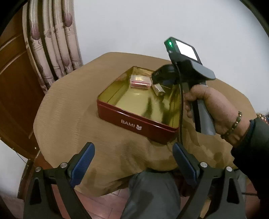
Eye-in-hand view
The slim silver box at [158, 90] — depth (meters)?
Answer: The slim silver box at [158, 90] sits about 0.326 metres away.
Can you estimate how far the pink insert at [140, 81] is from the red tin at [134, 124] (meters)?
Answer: Best guess: 0.187 metres.
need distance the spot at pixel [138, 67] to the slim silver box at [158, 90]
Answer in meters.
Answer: 0.118 metres or so.
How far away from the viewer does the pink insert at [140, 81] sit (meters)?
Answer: Somewhere near 0.341 metres.
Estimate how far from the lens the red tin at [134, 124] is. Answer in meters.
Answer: I'd estimate 0.209 metres.
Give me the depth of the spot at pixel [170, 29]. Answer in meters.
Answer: 0.439 metres from the camera.
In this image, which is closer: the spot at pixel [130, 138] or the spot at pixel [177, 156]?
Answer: The spot at pixel [177, 156] is closer to the camera.
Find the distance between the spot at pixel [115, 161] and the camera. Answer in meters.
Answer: I'd say 0.193 metres.
